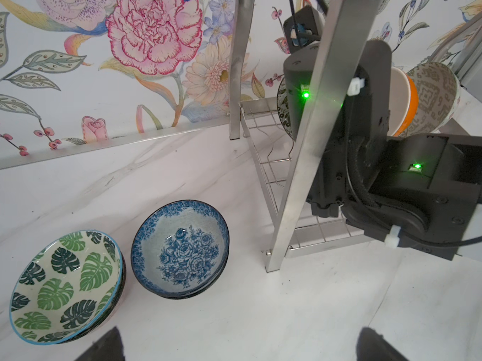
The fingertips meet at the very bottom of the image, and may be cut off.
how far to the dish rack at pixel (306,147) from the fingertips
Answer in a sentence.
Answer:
Right now, the dish rack at pixel (306,147) is 11.6 cm from the gripper tips.
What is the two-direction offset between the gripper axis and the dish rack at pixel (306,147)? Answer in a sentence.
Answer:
The in-plane displacement from the gripper axis to the dish rack at pixel (306,147) amounts to 4.3 cm right and 4.9 cm up.
